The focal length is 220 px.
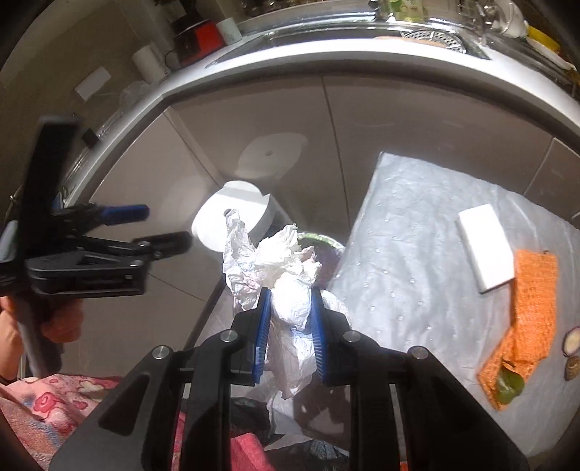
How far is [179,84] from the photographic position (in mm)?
487

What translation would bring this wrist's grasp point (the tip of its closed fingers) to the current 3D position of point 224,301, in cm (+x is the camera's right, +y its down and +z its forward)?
(-33.9, 29.3, 96.2)

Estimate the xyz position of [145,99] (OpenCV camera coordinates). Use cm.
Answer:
(-57.5, -55.6, 62.3)

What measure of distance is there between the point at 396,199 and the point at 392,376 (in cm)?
26.1

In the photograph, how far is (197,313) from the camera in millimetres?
980

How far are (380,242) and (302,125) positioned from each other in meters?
0.343

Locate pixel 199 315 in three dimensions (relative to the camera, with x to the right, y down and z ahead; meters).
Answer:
(-0.446, 0.385, 1.001)

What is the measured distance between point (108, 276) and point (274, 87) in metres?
0.453

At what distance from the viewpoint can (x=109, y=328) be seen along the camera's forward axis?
565 millimetres

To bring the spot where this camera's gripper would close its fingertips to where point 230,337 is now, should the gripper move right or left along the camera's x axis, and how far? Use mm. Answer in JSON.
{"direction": "left", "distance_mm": 23}

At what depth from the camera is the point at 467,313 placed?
0.583ft

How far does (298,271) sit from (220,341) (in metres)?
0.061

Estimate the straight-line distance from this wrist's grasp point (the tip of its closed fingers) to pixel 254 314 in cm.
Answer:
4.0

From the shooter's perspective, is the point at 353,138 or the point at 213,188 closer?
the point at 353,138

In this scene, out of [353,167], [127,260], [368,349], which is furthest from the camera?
[353,167]

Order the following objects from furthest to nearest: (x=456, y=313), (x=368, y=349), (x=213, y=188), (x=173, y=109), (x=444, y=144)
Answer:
(x=213, y=188) → (x=173, y=109) → (x=444, y=144) → (x=456, y=313) → (x=368, y=349)

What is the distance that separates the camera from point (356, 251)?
0.259 metres

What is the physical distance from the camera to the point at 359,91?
12.64 inches

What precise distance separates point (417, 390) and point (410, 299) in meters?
0.187

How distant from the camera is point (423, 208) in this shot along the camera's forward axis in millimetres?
256

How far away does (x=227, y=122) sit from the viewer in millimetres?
553

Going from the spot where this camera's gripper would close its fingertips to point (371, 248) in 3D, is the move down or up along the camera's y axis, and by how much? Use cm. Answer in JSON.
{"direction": "up", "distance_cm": 2.5}

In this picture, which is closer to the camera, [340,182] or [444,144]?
[444,144]

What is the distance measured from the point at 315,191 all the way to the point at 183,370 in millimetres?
660

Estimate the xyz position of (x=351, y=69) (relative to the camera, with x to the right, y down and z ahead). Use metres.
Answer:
(0.105, -0.285, 0.288)

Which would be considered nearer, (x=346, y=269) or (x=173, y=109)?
(x=346, y=269)

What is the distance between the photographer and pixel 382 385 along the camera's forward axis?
51 millimetres
